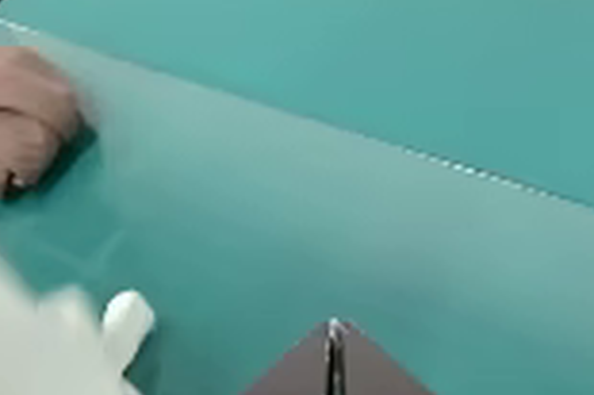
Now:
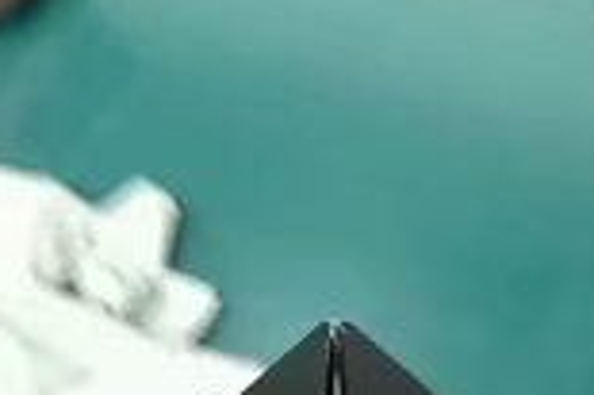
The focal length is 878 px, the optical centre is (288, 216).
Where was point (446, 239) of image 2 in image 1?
out of view
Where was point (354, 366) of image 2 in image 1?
on the gripper
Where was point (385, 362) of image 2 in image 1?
on the gripper
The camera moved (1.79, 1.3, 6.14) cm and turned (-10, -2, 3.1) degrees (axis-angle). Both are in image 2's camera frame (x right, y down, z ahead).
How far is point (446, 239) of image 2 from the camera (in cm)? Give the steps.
In image 1: out of view, so can't triangulate
Depth by eye ≈ 58.1 cm
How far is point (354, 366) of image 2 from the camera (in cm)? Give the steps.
In image 1: it moves with the camera, so can't triangulate
Depth by eye ≈ 14.6 cm
